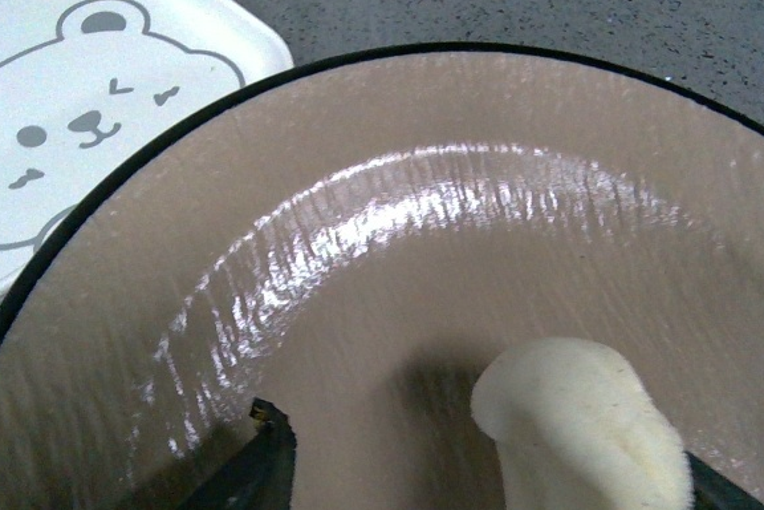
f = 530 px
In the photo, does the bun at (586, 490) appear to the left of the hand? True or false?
false
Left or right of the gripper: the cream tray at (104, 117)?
left
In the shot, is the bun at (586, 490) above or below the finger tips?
below
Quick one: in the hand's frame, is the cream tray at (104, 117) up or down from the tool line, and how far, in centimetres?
up: 4.0cm
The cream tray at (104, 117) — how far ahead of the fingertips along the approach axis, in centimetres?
12.0cm
